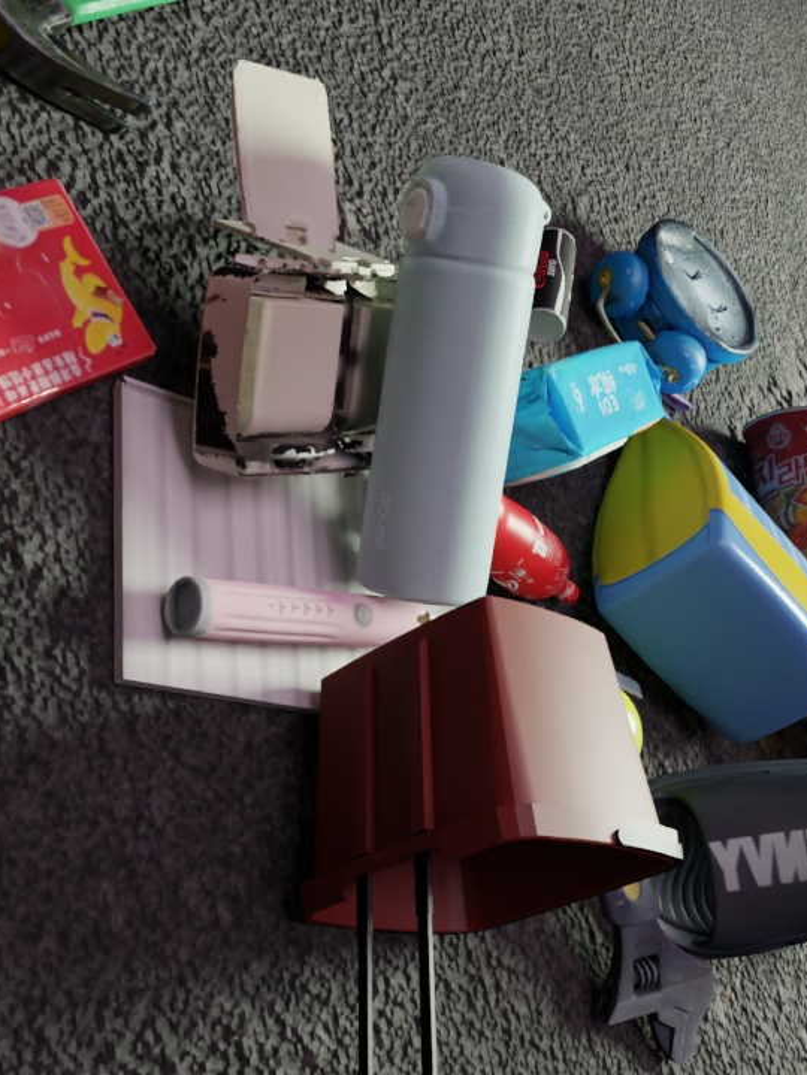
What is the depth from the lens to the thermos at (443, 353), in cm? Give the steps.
Edges: (483, 160), (409, 599)
True size across the view ≈ 21.4 cm
Size in pixels = √((483 − 409)² + (599 − 160)²) = 445 px
Focal length ≈ 1370 px
Depth = focal length × true size ÷ size in pixels = 1370 × 21.4 ÷ 445 = 65.9 cm
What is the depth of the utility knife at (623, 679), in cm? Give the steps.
Edges: (495, 597), (643, 699)
True size across the view ≈ 10.4 cm
Size in pixels = √((643 − 495)² + (699 − 597)²) = 180 px
Depth = focal length × true size ÷ size in pixels = 1370 × 10.4 ÷ 180 = 79.2 cm
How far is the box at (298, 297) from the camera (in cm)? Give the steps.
Edges: (314, 78), (261, 477)
True size across the view ≈ 19.6 cm
Size in pixels = √((314 − 261)² + (477 − 78)²) = 403 px
Depth = focal length × true size ÷ size in pixels = 1370 × 19.6 ÷ 403 = 66.6 cm
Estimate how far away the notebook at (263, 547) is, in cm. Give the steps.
Edges: (170, 391), (172, 692)
True size across the view ≈ 14.6 cm
Size in pixels = √((172 − 170)² + (692 − 391)²) = 301 px
Depth = focal length × true size ÷ size in pixels = 1370 × 14.6 ÷ 301 = 66.5 cm
